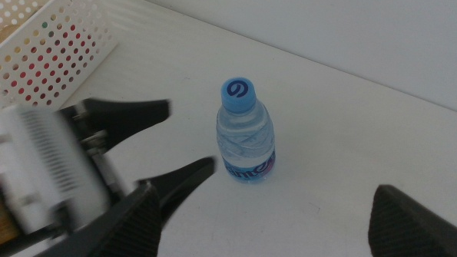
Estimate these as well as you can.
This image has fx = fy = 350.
[request] how far is the bottle in front of gripper along the direction its pointing
[reply] ~8.3 inches
[request] How far sideways must you move the gripper to be aligned with the bottle?
[reply] left by 0.3 inches
